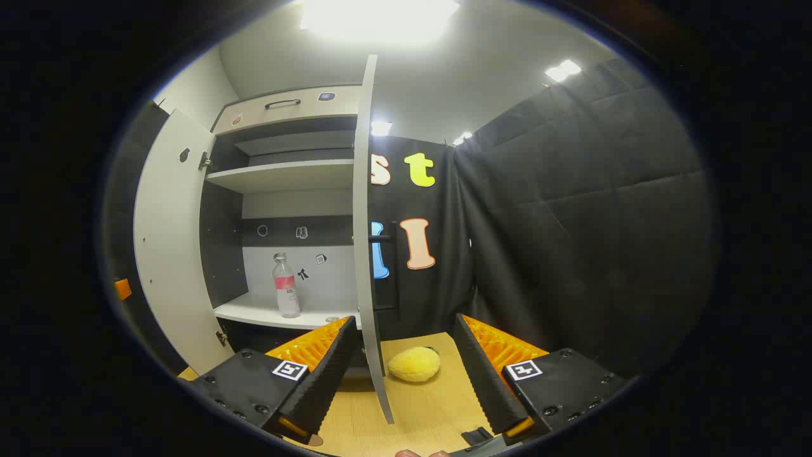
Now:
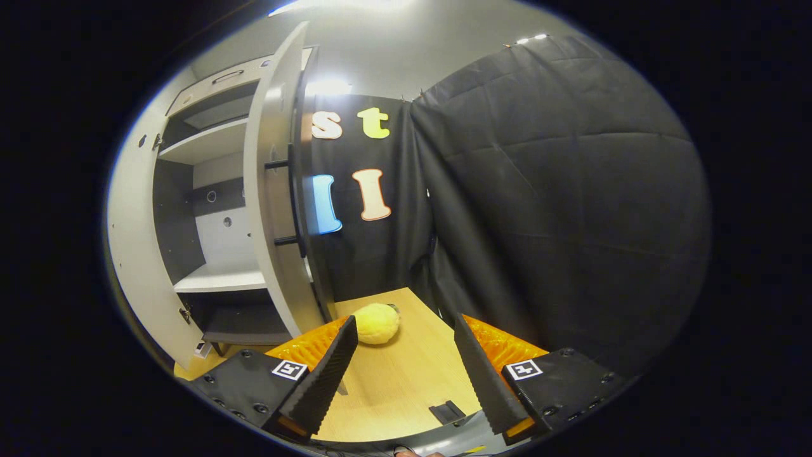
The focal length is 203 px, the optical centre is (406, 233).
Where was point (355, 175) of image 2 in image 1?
[403, 224]
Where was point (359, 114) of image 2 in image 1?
[406, 159]
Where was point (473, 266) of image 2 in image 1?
[512, 314]
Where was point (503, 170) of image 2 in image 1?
[545, 223]
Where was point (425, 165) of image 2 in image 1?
[469, 214]
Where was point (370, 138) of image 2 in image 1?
[416, 185]
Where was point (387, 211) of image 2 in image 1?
[431, 260]
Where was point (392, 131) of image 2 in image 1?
[437, 178]
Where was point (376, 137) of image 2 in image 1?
[422, 185]
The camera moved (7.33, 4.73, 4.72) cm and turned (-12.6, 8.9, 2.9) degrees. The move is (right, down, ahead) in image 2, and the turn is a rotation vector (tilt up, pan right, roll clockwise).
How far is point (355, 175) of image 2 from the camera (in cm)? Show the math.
Match in image 1: (403, 224)
Lens distortion: too large to triangulate
Depth by eye: about 101.3 cm
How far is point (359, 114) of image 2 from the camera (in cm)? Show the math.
Match in image 1: (406, 159)
Lens distortion: too large to triangulate
Depth by eye: about 101.8 cm
